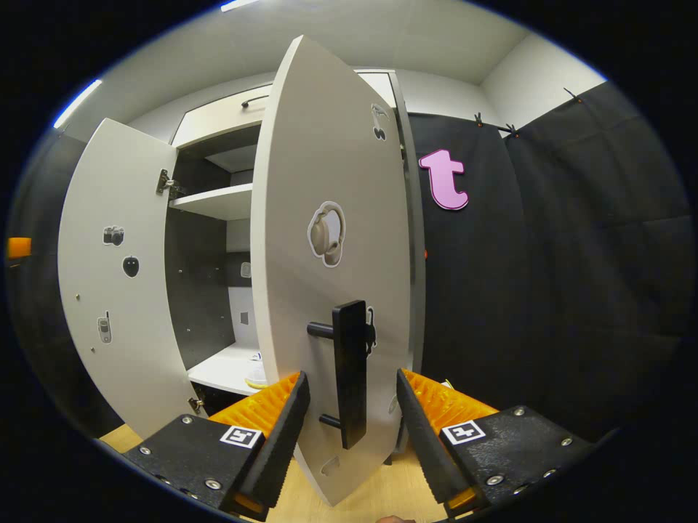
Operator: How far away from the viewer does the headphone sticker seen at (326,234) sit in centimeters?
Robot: 17.1
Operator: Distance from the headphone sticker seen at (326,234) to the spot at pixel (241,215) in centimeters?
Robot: 54.8
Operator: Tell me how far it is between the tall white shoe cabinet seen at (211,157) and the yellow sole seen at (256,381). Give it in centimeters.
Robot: 67.3
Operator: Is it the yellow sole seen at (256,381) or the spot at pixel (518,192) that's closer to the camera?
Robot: yellow sole seen at (256,381)
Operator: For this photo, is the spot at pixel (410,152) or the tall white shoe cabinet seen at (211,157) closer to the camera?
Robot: spot at pixel (410,152)
